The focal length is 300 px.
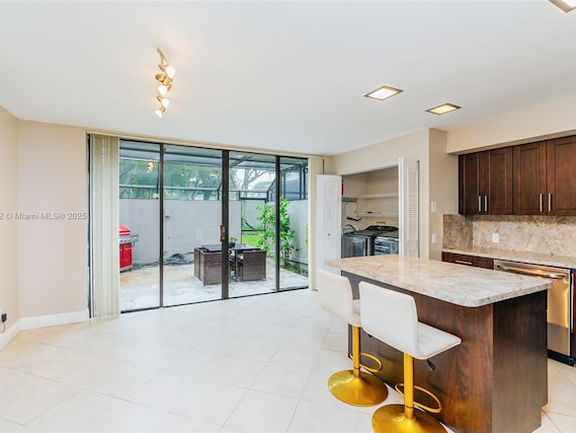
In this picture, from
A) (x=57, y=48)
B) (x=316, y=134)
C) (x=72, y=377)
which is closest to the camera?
(x=57, y=48)

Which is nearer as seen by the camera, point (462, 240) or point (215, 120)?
point (215, 120)

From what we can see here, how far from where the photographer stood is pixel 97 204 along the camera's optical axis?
370cm

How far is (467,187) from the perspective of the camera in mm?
3926

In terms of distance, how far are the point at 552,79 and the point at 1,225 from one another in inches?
203

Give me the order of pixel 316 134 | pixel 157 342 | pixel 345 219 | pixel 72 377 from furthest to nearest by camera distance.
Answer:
pixel 345 219 > pixel 316 134 > pixel 157 342 > pixel 72 377

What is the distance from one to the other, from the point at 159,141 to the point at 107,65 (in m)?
2.03

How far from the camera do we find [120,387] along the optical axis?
230 cm

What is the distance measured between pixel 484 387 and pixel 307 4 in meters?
2.30

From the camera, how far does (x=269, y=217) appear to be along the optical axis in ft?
16.9

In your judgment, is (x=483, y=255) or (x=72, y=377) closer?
(x=72, y=377)

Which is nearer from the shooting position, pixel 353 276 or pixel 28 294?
pixel 353 276

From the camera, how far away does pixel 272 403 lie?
2.16 meters

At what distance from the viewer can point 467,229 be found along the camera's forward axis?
13.5 ft

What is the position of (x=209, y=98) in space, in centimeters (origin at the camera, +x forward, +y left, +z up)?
(275, 73, 109)

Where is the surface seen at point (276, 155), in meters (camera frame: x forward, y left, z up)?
(5.04, 0.19, 1.03)

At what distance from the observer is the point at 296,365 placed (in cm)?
268

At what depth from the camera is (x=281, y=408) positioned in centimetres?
210

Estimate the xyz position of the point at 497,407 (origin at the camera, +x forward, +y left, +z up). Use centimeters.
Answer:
(172, -118, -108)

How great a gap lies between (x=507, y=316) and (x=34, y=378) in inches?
138

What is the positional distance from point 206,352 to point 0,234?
2377 mm

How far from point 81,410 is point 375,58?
317 centimetres

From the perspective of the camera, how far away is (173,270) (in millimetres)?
4463
